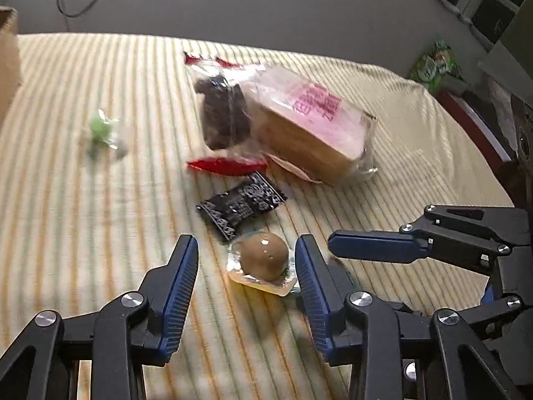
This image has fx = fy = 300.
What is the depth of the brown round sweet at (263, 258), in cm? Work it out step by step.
Actual span ~ 2.6 cm
Opposite edges: (263, 232), (263, 280)
Apparent span = 280 - 232 = 48 px
Distance from the camera = focal length * actual span / apparent span = 300 * 2.6 / 48 = 16.2 cm
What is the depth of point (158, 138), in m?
0.199
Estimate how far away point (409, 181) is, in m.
0.261
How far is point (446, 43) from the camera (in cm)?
78.2
